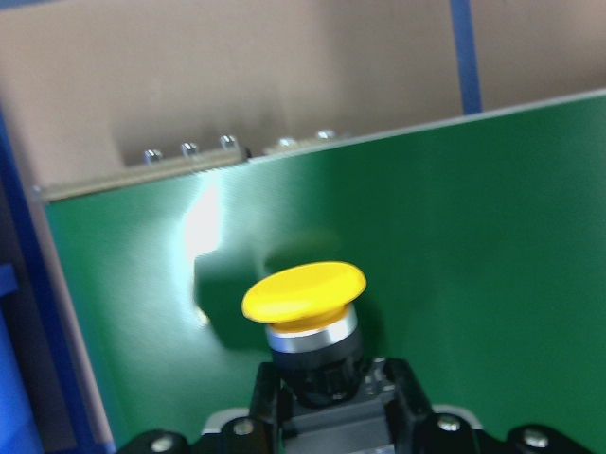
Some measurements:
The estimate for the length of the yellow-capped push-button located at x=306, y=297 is 4.1 cm.
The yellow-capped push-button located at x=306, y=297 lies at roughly 13.7 cm from the camera.
